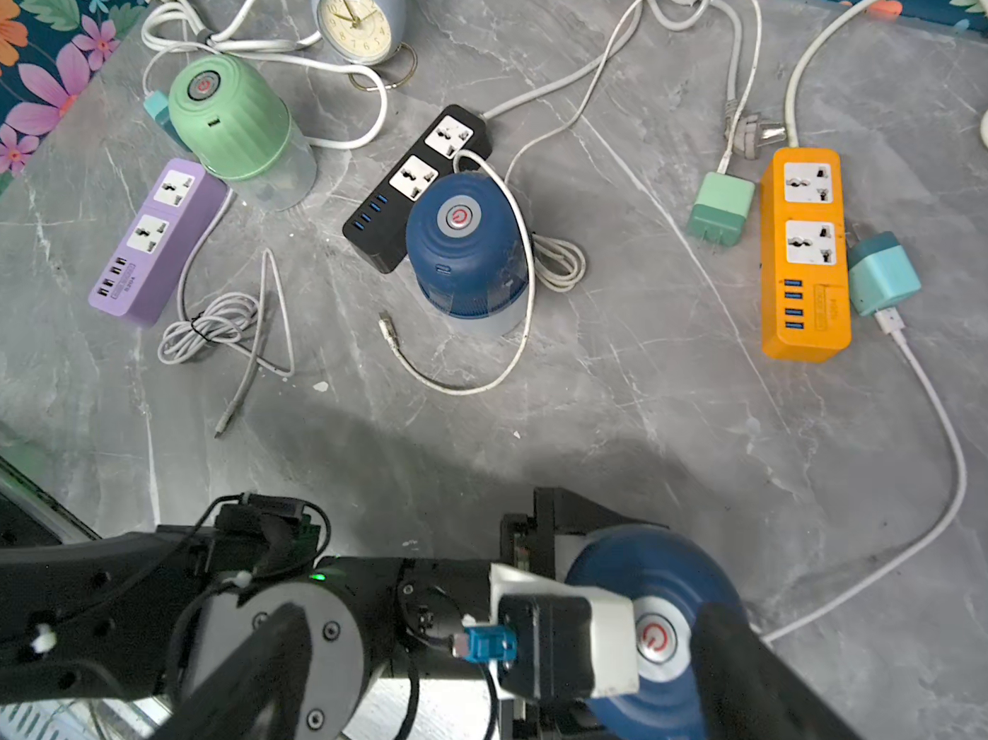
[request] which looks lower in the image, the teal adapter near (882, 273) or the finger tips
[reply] The finger tips.
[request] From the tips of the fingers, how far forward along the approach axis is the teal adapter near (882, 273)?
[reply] Approximately 10.5 inches.
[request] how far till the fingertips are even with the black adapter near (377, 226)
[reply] Approximately 14.3 inches.
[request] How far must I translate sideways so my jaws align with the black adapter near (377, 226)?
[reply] 3.9 inches left.
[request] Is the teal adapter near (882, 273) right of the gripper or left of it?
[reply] Right.
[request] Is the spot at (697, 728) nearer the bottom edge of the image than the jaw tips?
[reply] Yes.
